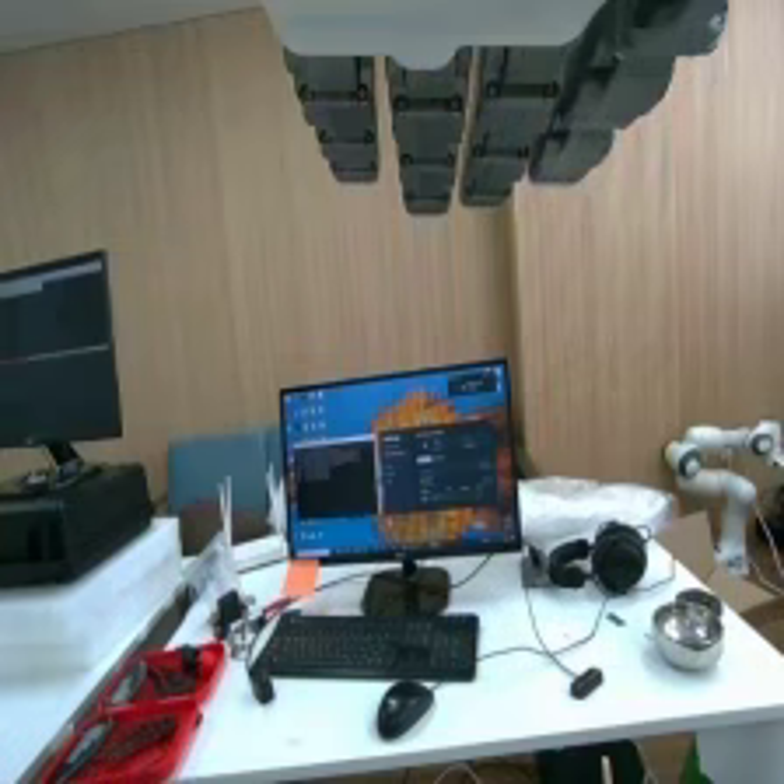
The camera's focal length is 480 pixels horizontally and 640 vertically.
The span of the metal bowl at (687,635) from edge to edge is 10.8 centimetres.
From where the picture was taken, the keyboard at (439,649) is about 92.7 centimetres away.
